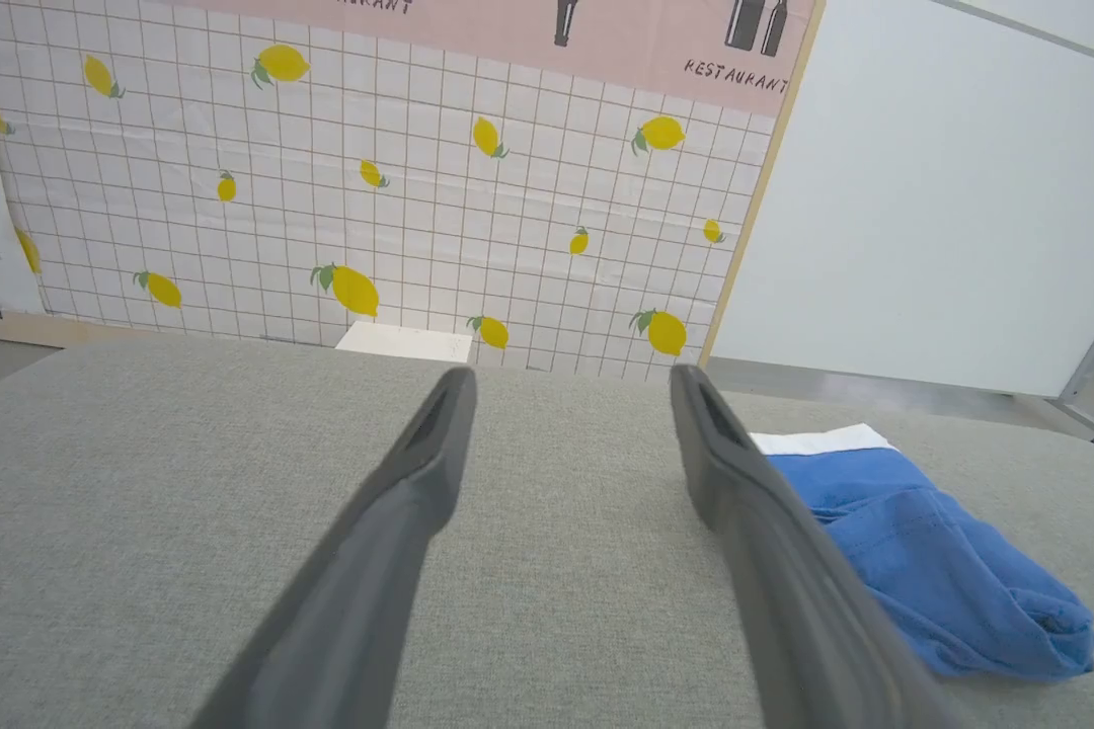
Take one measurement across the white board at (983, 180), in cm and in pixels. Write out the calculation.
True span: about 77.1 cm
Edge pixels: (917, 379), (1032, 37)
Span in pixels = sqrt((1032 - 917)^2 + (379 - 37)^2) = 361 px
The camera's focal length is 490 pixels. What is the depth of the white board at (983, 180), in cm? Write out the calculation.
Depth = focal length * true span / span in pixels = 490 * 77.1 / 361 = 104.7 cm
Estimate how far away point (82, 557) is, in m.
0.214
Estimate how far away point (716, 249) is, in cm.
90.0
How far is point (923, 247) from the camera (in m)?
1.087
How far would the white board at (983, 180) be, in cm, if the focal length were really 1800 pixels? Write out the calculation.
Depth = focal length * true span / span in pixels = 1800 * 77.1 / 361 = 384.4 cm
